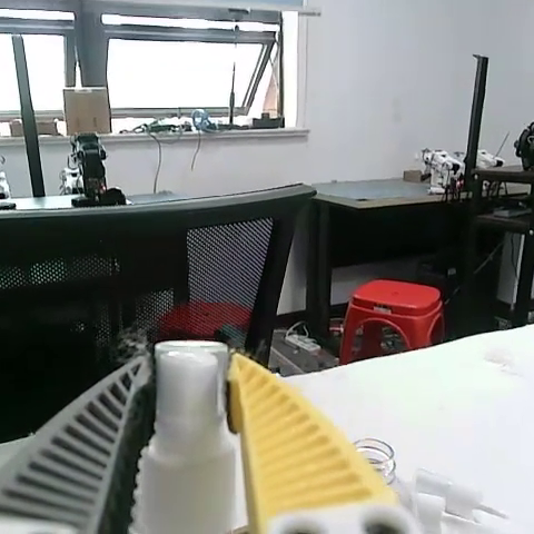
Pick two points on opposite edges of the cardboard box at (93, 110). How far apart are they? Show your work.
Real size: about 15.2 cm
Edge pixels: (64, 112), (109, 109)
Size in the image = sqrt((109 - 64)^2 + (112 - 109)^2) = 45 px
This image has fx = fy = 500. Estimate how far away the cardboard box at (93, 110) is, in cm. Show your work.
Distance = focal length * real size / size in the image = 500 * 15.2 / 45 = 168.9 cm
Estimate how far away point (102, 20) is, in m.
1.829
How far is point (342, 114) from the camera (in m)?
2.175
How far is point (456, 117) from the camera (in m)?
2.303
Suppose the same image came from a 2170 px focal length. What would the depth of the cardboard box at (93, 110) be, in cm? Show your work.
Distance = focal length * real size / size in the image = 2170 * 15.2 / 45 = 733.0 cm
